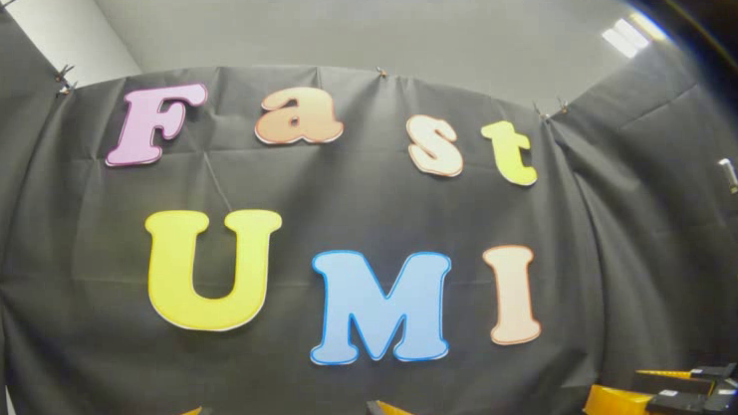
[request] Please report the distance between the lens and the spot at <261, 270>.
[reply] 638 mm.
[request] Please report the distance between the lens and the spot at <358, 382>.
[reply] 611 mm.
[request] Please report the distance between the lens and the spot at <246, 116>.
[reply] 859 mm.
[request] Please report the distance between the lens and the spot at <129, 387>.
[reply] 444 mm.
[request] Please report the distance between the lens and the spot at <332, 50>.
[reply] 2133 mm.
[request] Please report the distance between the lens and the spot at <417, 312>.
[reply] 700 mm.
